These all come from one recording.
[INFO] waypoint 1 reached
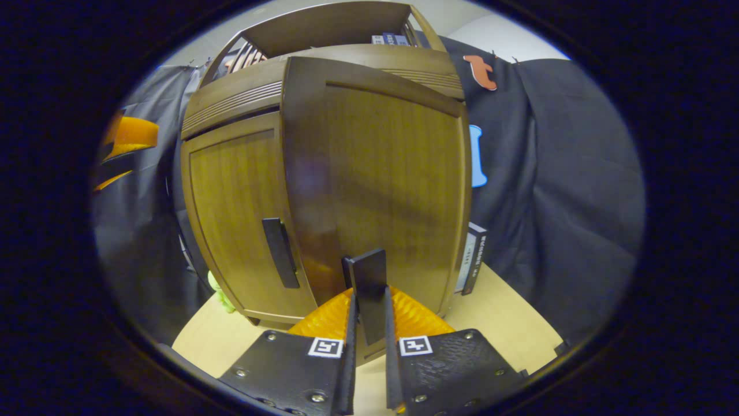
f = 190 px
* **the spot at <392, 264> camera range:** 169 mm
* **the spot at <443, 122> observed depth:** 160 mm
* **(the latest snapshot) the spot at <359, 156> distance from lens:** 132 mm
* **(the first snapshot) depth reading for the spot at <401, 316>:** 98 mm
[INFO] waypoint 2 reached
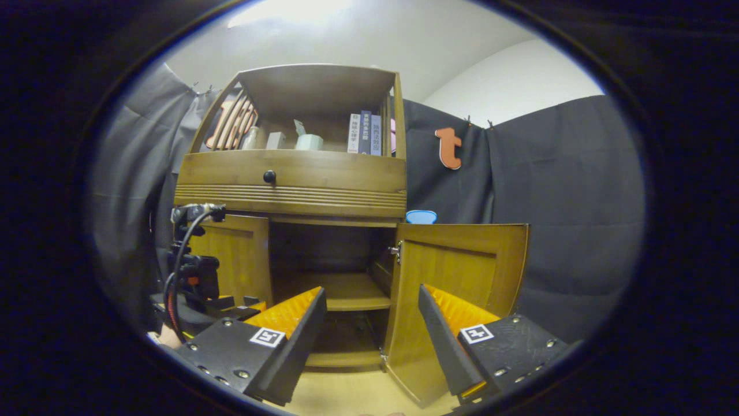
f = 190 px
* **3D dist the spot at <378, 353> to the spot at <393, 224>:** 470 mm
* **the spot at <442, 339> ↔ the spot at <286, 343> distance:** 83 mm
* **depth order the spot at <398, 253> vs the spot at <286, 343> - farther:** the spot at <398, 253>
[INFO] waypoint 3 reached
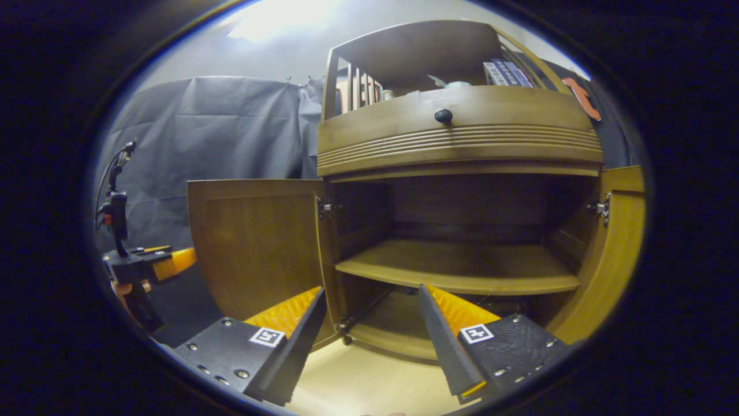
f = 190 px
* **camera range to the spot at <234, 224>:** 290 mm
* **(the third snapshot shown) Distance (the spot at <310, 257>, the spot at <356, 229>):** 194 mm
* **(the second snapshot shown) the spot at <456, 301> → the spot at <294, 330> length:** 106 mm
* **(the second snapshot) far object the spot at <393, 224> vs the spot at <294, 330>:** the spot at <393, 224>
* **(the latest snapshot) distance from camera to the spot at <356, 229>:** 584 mm
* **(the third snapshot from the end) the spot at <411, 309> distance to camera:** 104 mm
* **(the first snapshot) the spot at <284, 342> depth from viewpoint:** 63 mm
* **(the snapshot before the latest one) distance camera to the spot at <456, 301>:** 106 mm
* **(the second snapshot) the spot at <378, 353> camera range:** 418 mm
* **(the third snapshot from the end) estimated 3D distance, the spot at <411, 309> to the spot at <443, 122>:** 190 mm
